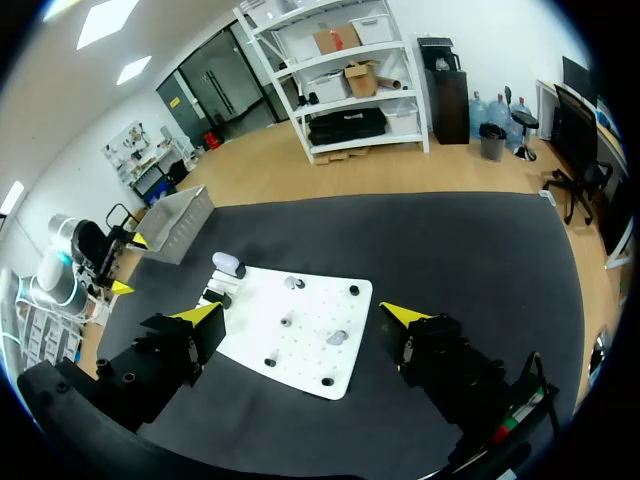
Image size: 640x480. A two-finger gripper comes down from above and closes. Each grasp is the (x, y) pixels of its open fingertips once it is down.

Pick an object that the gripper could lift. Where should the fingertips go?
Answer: [[226, 285], [238, 252]]

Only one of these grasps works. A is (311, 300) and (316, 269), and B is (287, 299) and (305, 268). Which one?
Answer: B

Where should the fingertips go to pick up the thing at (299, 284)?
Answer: [[289, 273], [304, 292]]

